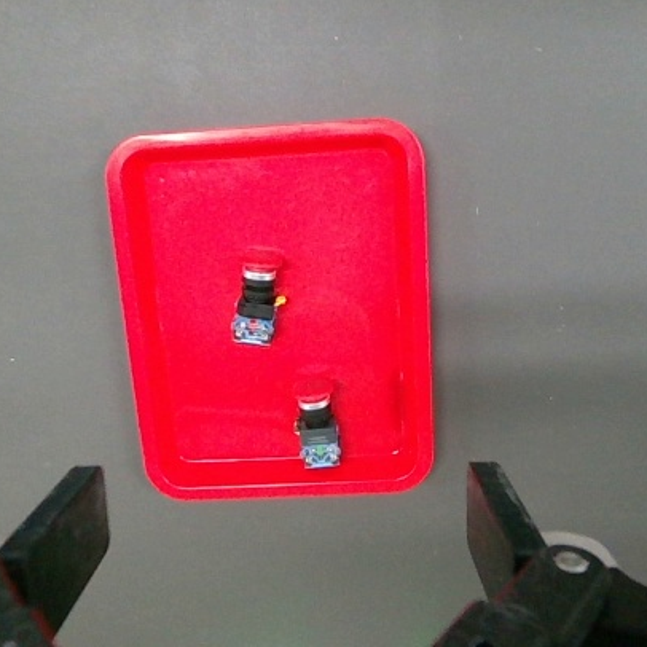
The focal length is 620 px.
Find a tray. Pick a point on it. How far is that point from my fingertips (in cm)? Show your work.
Where the fingertips would meet: at (289, 504), depth ≈ 16.4 cm
Tray: at (180, 297), depth ≈ 56.1 cm
Forward = object depth − fingertip depth = 56.1 − 16.4 = 39.7 cm
Right of the fingertips ≈ -12.4 cm
Down from the fingertips ≈ -3.9 cm
Straight-line distance = √(forward² + right² + down²) = √(39.7² + (-12.4)² + (-3.9)²) = 41.8 cm
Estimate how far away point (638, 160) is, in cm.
52.4
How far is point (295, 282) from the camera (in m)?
0.556
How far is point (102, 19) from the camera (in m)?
0.516
